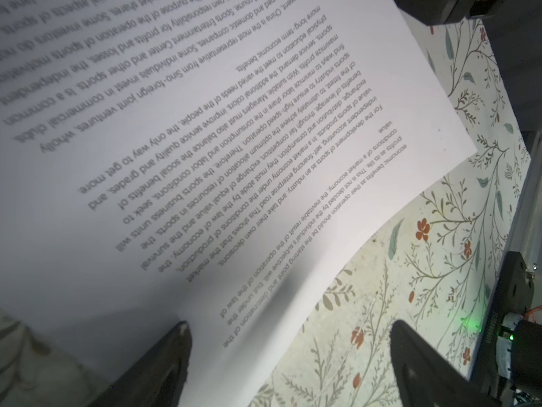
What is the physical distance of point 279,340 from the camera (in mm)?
120

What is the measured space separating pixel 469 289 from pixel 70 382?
0.293 m

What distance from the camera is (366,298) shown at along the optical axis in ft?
0.484

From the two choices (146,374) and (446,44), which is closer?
(146,374)

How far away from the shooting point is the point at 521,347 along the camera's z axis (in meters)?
0.197

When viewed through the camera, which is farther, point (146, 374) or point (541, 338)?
point (541, 338)

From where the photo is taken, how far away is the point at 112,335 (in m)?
0.091

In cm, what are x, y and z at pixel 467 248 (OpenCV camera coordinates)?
(19.5, 4.1, 21.0)

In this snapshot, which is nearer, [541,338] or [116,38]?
[116,38]

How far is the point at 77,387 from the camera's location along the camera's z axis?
8.6 centimetres

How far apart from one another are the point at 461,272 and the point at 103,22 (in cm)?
29.7

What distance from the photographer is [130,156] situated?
95 millimetres

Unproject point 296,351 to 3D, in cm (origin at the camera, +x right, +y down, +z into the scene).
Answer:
(1.4, 7.6, 12.4)

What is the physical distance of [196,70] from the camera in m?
0.107

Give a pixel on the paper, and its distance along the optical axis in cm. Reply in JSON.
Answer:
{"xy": [211, 176], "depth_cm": 10.8}

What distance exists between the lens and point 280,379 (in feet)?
0.391
